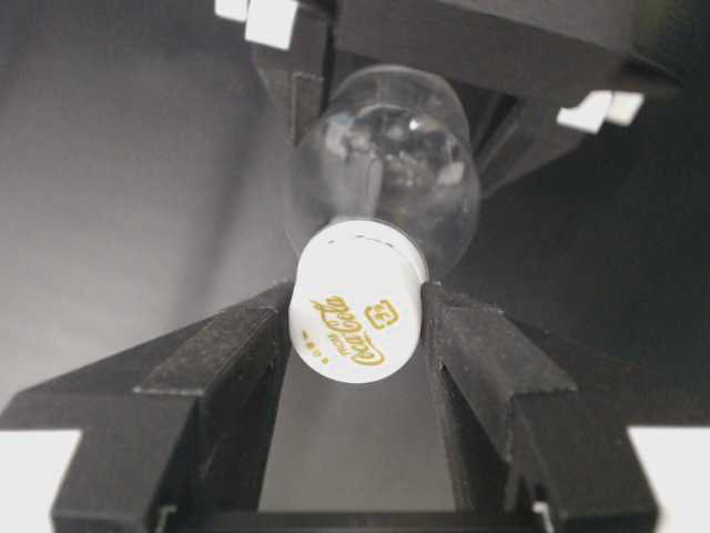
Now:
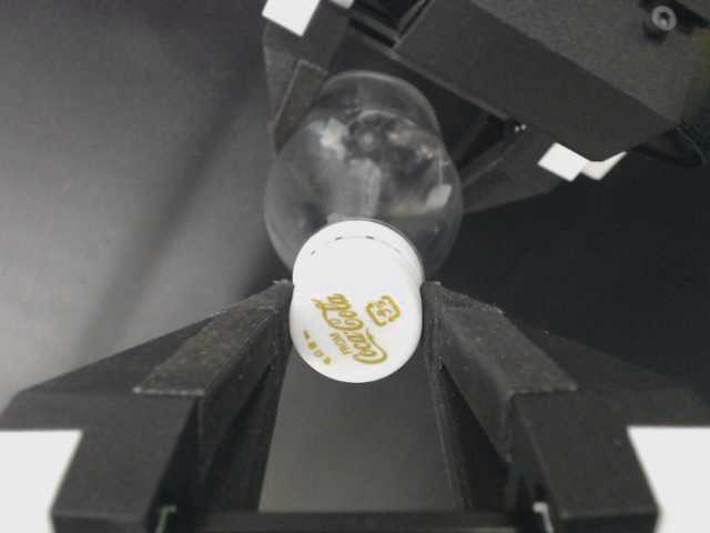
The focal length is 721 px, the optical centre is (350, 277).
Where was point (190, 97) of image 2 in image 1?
[216, 112]
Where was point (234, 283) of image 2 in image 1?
hidden
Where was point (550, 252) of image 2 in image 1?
[603, 210]
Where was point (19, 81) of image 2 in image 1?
[60, 124]
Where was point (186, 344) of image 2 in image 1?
on the gripper
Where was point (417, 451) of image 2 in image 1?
hidden
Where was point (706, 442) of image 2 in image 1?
on the gripper
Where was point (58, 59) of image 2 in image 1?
[90, 97]
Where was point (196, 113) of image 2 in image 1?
[225, 127]
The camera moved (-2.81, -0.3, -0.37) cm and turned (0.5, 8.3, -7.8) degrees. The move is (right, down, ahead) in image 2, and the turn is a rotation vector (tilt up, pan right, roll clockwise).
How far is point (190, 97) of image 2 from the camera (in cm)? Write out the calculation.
In image 1: (216, 112)
Lens distortion: small
With the camera's turn undone = (216, 112) rotated by (-0.5, -8.3, 7.8) degrees = (129, 88)
Disparity in x = 129 − 190 = -61 px
Pixels from centre = 129 − 350 = -221 px
Depth = (focal length × move right − pixels from centre × move ahead) ÷ disparity = (721 × (-2.81) − (-221) × (-0.37)) ÷ (-61) = (-2026.01 − 81.77) ÷ (-61) = -2107.78 ÷ (-61) = 34.6 cm
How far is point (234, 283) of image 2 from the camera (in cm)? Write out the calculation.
In image 1: hidden, so can't triangulate
Depth by eye ≈ 38.1 cm
